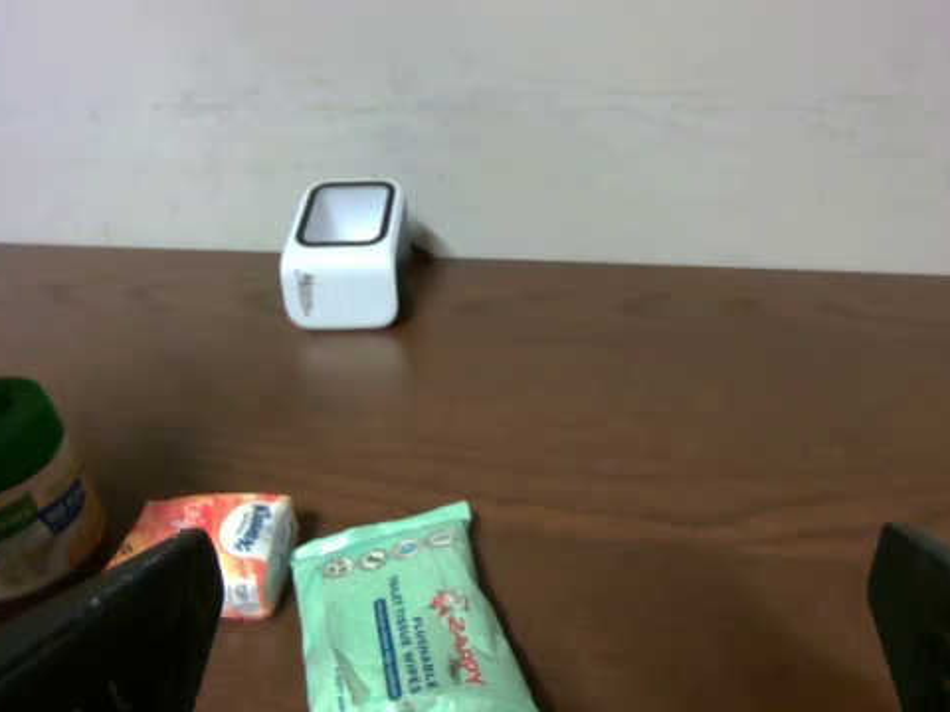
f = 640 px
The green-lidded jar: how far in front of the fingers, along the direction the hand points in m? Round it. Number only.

0.14

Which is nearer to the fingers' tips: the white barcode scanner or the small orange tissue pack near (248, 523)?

small orange tissue pack

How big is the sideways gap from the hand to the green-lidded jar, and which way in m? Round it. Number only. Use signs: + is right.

-0.23

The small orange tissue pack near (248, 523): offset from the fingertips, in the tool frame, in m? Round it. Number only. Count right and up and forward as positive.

-0.13, -0.12, 0.16

